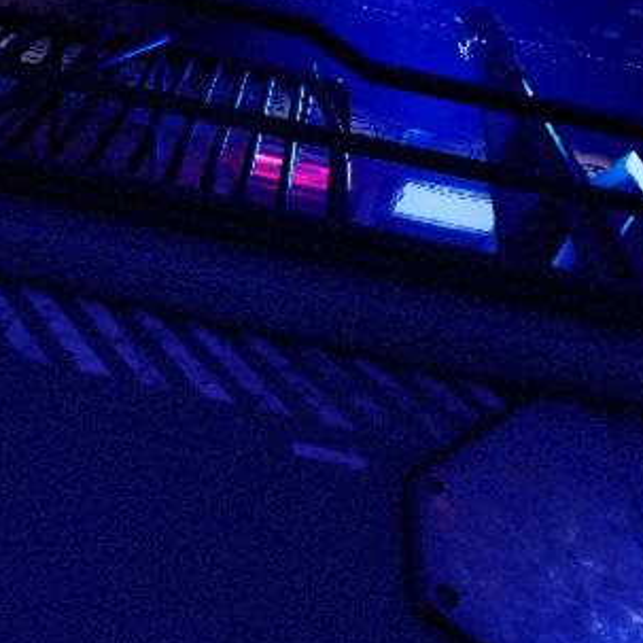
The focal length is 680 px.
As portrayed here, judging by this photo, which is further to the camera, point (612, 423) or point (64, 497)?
point (612, 423)

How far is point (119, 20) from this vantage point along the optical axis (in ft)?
82.8

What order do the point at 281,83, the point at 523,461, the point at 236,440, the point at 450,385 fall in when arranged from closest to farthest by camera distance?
the point at 236,440
the point at 523,461
the point at 450,385
the point at 281,83

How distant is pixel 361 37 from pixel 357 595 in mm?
26648

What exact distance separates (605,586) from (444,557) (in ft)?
1.10

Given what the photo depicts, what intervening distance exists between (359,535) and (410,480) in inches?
7.4

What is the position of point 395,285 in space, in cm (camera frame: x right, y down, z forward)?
(19, -10, 190)

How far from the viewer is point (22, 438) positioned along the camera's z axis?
138cm

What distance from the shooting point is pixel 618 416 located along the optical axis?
74.8 inches

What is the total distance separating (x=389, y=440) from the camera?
5.46 feet

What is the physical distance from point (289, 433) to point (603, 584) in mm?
702

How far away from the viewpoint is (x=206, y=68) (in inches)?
153

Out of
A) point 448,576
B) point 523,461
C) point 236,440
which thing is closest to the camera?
point 448,576

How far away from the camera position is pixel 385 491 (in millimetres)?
1547

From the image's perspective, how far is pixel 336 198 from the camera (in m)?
2.84

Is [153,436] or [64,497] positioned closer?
[64,497]

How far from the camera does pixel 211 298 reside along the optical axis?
178cm

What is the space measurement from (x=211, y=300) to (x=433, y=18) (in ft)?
81.4

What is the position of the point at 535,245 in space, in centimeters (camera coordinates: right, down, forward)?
(86, -32, 292)

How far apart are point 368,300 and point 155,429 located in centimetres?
66

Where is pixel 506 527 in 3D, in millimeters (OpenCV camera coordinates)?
(378, 432, 1524)

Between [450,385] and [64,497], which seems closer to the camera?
[64,497]

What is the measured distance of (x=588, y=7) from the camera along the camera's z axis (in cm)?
1377
